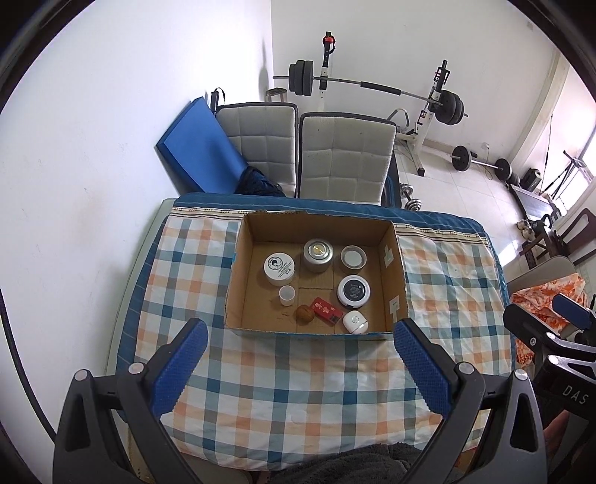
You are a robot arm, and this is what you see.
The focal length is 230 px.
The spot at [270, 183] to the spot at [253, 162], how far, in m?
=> 0.14
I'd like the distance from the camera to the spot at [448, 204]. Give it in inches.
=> 66
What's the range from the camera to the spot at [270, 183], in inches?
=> 42
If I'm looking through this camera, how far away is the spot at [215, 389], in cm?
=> 40
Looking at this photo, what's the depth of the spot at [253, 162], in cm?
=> 104
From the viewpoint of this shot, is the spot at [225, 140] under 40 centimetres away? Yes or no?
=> No
